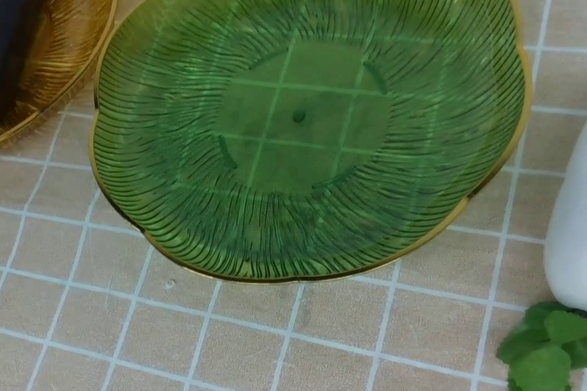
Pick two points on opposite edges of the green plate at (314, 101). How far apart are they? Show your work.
Actual size ≈ 23.3 cm
Opposite edges: (93, 130), (521, 130)
Size in pixels = 521 - 93 = 428 px
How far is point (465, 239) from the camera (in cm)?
36.9
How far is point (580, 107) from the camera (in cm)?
37.6
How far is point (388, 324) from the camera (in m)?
0.37
